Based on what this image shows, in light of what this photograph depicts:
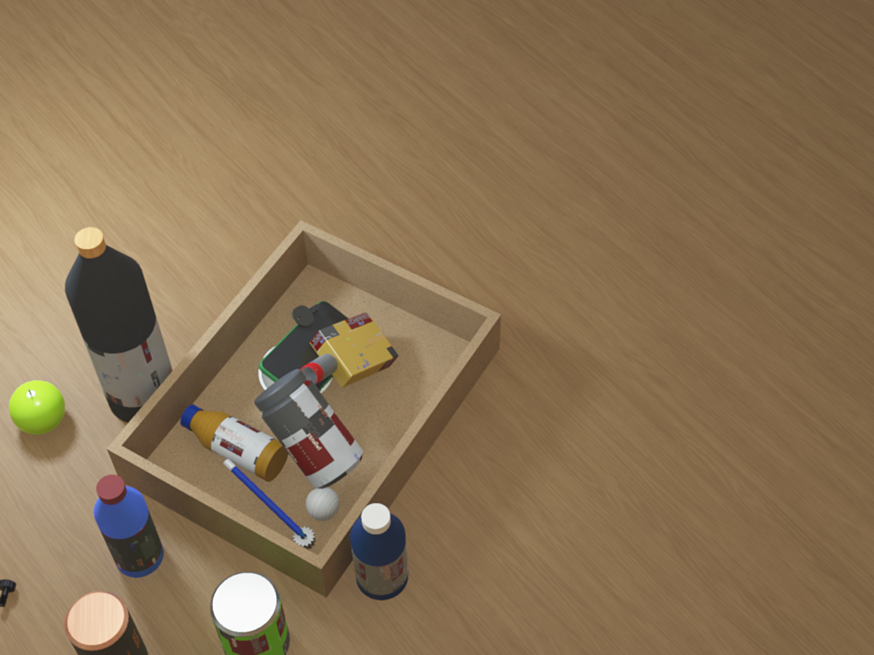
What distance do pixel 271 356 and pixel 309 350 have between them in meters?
0.056

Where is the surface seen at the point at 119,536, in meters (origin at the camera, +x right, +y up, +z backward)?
(-0.347, -0.227, -1.507)

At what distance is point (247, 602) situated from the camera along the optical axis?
1454mm

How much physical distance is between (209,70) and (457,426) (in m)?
0.725

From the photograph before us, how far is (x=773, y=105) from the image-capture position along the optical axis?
2.014 metres

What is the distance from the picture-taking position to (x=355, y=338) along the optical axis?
1.713 meters

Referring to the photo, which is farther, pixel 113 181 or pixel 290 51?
pixel 290 51

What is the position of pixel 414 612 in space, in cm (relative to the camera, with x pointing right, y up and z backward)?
(-2.6, -32.2, -156.3)

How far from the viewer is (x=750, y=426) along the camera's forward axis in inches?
66.88

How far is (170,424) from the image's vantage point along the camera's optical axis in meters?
1.697

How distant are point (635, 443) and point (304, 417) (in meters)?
0.411

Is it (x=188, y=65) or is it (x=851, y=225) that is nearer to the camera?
(x=851, y=225)

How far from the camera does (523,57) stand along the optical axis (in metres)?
2.079

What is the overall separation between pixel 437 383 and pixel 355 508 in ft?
0.798

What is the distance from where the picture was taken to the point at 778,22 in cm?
211.5

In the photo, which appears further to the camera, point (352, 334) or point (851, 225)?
point (851, 225)

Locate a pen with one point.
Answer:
(264, 498)

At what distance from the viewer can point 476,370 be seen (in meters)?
1.720

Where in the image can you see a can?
[103,626]
